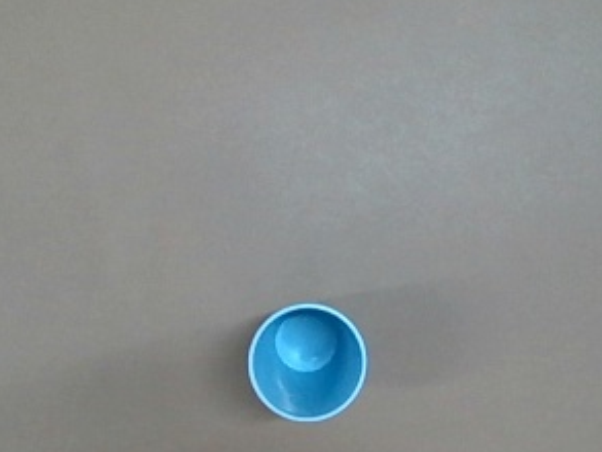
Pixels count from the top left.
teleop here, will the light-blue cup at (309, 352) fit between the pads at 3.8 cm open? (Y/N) N
